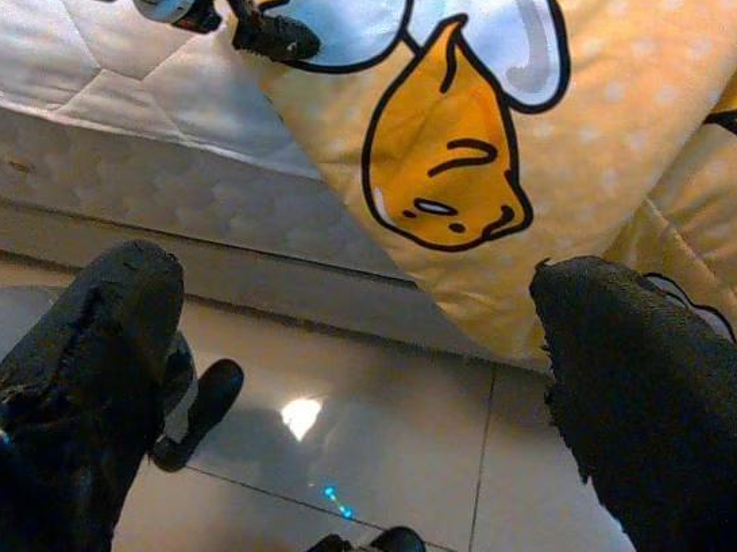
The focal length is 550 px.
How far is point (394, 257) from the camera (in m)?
0.44
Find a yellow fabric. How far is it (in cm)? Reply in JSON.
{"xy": [477, 174], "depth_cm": 36.7}
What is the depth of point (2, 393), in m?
0.06
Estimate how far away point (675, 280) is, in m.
0.40
